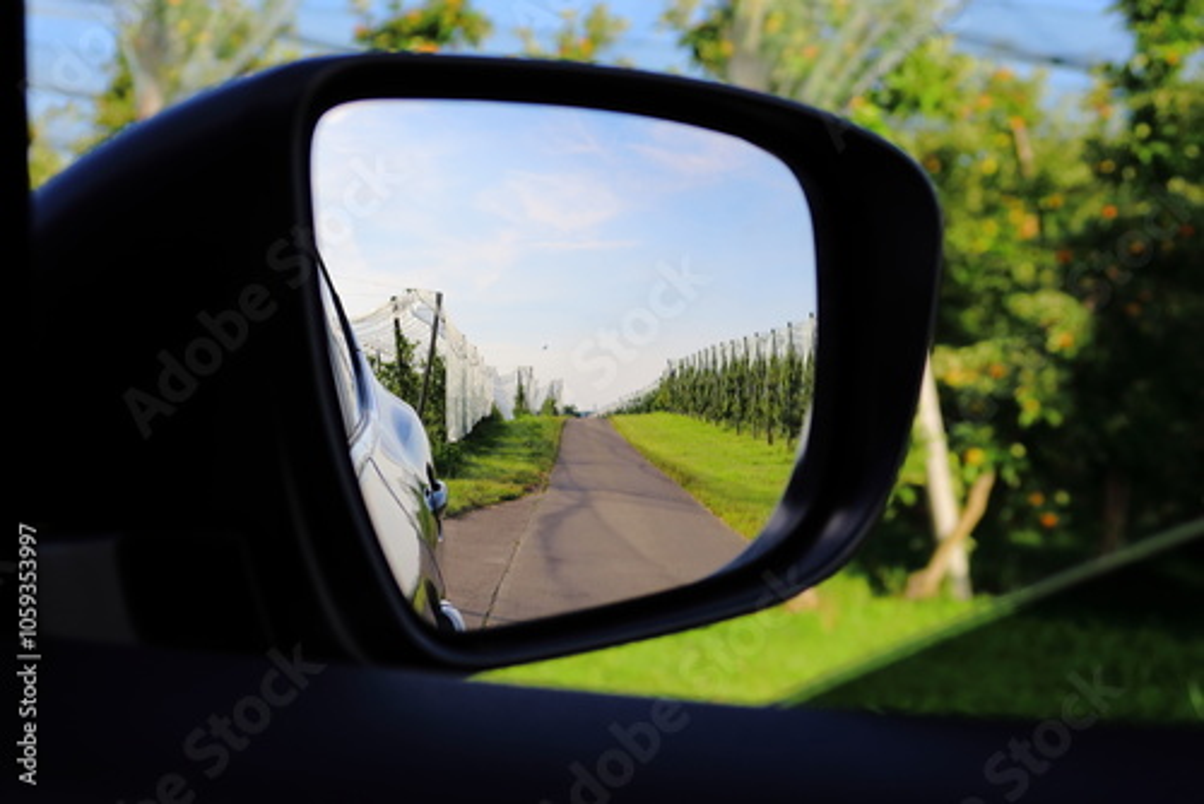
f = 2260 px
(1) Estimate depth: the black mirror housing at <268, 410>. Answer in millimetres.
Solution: Looks like 629 millimetres.
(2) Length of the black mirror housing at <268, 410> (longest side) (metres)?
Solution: Around 0.250 metres long.
